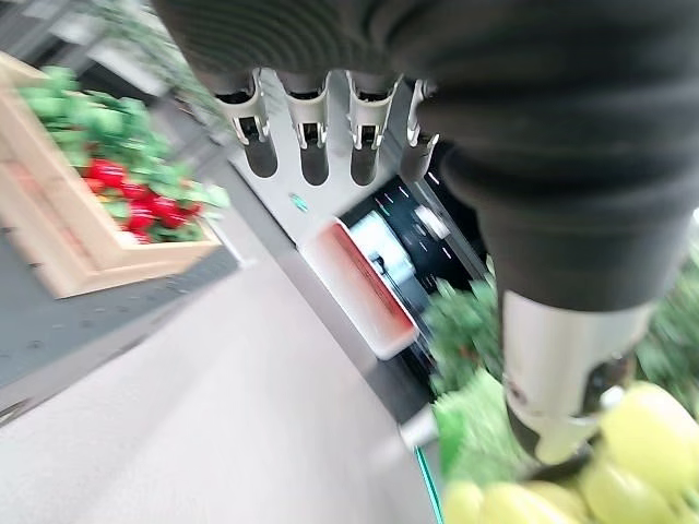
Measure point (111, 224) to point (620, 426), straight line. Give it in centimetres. 58.4
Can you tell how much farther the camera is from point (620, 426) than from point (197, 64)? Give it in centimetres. 3.1
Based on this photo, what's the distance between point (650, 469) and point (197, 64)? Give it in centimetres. 15.7
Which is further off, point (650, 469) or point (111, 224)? point (111, 224)
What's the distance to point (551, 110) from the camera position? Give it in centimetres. 5.1
